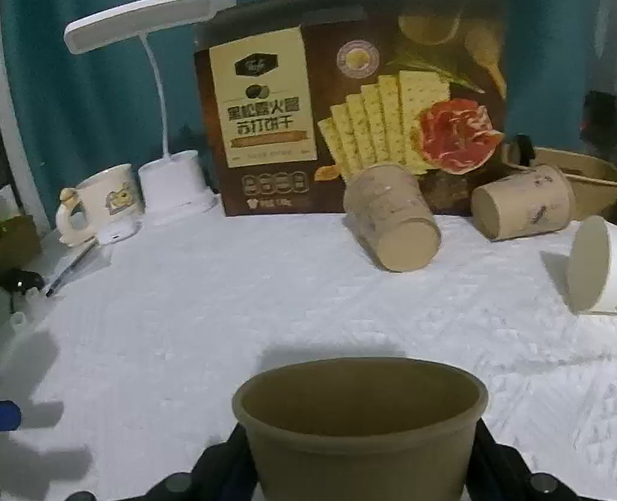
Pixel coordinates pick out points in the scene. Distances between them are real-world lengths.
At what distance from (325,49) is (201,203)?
0.266 m

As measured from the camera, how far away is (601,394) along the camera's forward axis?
149 millimetres

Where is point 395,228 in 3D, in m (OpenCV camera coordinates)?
(0.065, -0.018, 0.269)

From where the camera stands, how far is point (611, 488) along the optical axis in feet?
0.328

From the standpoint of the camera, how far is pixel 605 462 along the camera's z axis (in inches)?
4.46

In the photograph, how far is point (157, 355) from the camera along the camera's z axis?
0.247m

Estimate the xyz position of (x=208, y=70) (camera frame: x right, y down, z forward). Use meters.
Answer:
(-0.118, -0.209, 0.371)

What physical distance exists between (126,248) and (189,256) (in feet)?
0.405

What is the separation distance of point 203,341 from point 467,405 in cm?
20.6

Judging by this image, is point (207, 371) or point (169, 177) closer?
point (207, 371)

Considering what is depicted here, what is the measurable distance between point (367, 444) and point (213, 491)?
3.8 cm

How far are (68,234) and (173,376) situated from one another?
0.364 metres

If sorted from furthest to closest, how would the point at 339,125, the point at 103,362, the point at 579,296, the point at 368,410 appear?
the point at 339,125, the point at 103,362, the point at 579,296, the point at 368,410

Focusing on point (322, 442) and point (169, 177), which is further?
point (169, 177)

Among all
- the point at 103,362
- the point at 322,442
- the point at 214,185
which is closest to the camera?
the point at 322,442

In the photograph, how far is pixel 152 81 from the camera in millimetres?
503

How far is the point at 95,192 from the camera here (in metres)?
0.463

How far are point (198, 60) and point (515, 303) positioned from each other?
1.328 ft

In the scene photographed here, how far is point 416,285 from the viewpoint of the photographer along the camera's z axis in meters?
0.272

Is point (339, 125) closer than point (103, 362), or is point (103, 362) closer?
point (103, 362)

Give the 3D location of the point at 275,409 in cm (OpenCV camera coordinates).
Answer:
(-1.1, 4.9, 10.7)

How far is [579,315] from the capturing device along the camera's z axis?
20.9 cm

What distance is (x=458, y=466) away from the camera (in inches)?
2.78
